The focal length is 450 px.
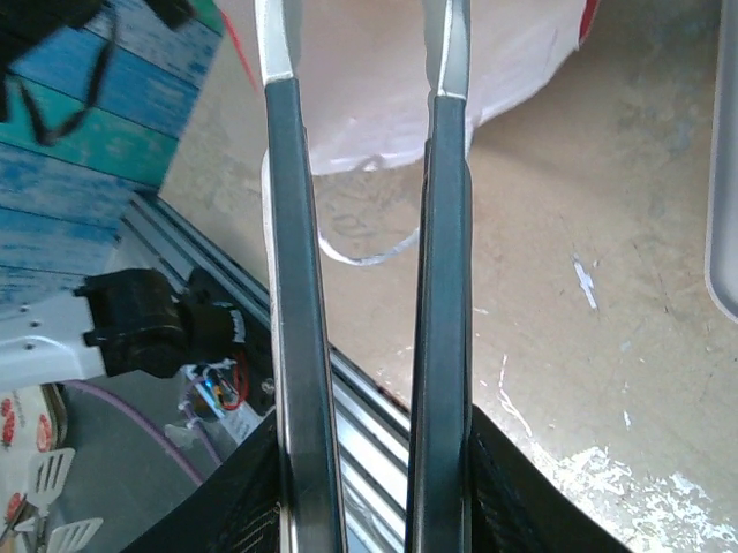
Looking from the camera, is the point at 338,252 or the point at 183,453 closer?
the point at 338,252

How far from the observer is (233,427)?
1.547 ft

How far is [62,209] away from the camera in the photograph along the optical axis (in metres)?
0.608

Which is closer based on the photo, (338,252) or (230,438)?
(338,252)

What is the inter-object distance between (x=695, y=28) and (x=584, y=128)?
83 millimetres

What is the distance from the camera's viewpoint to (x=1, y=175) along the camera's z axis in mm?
542

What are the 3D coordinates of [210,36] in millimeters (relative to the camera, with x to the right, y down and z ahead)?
(-224, -336, 633)

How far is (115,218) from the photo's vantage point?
0.666 meters

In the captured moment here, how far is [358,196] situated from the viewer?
0.419 meters

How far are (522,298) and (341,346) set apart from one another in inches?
6.54

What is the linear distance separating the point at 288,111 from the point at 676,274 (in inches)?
10.63

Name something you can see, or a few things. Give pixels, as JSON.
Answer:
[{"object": "loose cord handle", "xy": [364, 262]}]

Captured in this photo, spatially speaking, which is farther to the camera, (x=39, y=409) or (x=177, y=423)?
(x=39, y=409)

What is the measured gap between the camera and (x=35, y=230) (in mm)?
597

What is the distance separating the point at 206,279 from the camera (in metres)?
0.521

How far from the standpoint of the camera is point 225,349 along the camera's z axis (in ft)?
1.460

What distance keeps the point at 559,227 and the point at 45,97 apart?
59.2 cm

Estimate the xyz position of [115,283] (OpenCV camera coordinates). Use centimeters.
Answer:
(-21.8, 0.9, 38.6)
